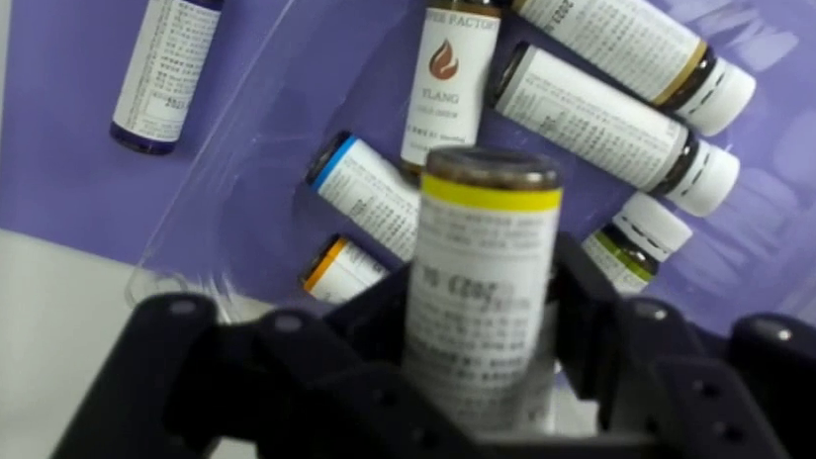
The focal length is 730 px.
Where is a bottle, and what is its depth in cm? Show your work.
Pixel: (184, 2)
Endpoints: (140, 32), (207, 54)
Size in the image = √((207 - 140)² + (54 - 32)²) = 71 px
Real size ≈ 2.3 cm
Depth = focal length × real size / size in the image = 730 × 2.3 / 71 = 23.6 cm
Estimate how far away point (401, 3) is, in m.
0.254
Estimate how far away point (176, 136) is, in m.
0.266
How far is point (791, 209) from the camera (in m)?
0.243
